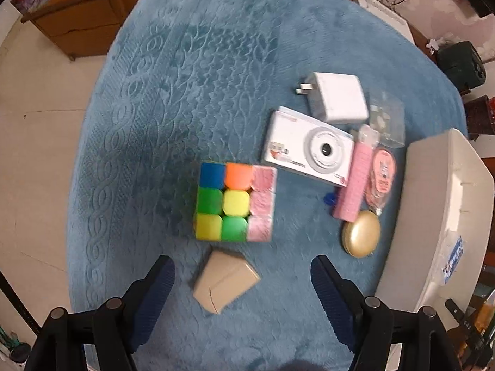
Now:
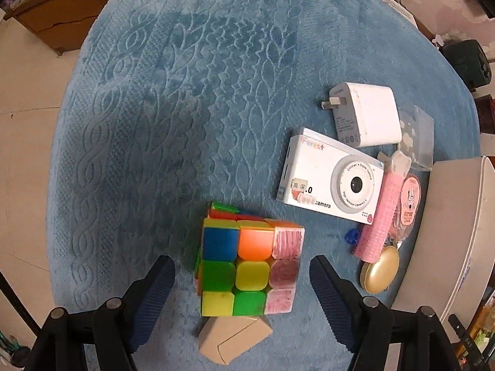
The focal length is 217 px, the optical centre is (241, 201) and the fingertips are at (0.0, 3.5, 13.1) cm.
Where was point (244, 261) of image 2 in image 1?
[229, 190]
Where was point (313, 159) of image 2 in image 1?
[288, 127]
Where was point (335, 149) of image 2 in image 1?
[306, 121]
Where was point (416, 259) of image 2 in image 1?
[398, 231]
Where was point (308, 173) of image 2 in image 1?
[284, 138]
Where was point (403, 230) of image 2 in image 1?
[381, 198]
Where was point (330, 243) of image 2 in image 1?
[310, 203]
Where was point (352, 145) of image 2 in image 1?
[322, 120]
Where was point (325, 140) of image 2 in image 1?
[298, 115]
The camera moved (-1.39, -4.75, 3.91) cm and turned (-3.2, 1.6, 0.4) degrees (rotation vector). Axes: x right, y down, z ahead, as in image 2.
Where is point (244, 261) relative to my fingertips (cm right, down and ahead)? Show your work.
Match in image 1: (229, 190)
Lens distortion: small
Corrected for the turn = (229, 190) rotated by (3.2, -1.6, -0.4) degrees = (223, 178)
Parallax in y = 178 - 261 = -83 px
Pixels from centre = 178 - 201 = -23 px
Depth = (focal length × move down - pixels from centre × move ahead) / parallax = (217 × (-4.75) - (-23) × 3.91) / (-83) = (-1030.75 - (-89.93)) / (-83) = -940.82 / (-83) = 11.3 cm
Right of the camera = (x - centre x) × depth / focal length = (244 - 241) × 11.3 / 217 = 0.2 cm
Down from the camera = (y - centre y) × depth / focal length = (261 - 201) × 11.3 / 217 = 3.1 cm
Offset = (right, down, depth) - fingertips = (0.2, 3.1, 11.3) - (0.0, 3.5, 13.1) = (0.2, -0.4, -1.8) cm
Would the fingertips close on that exact spot? yes
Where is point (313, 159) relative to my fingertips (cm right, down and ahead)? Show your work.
Match in image 1: (288, 127)
Lens distortion: small
Corrected for the turn = (288, 127) rotated by (3.2, -1.6, -0.4) degrees = (282, 113)
Parallax in y = 113 - 159 = -46 px
Pixels from centre = 113 - 201 = -88 px
Depth = (focal length × move down - pixels from centre × move ahead) / parallax = (217 × (-4.75) - (-88) × 3.91) / (-46) = (-1030.75 - (-344.08)) / (-46) = -686.67 / (-46) = 14.9 cm
Right of the camera ≈ 5.2 cm
Down from the camera ≈ -3.1 cm
Offset = (right, down, depth) - fingertips = (5.2, -3.1, 14.9) - (0.0, 3.5, 13.1) = (5.2, -6.6, 1.8) cm
Would the fingertips close on that exact spot? no
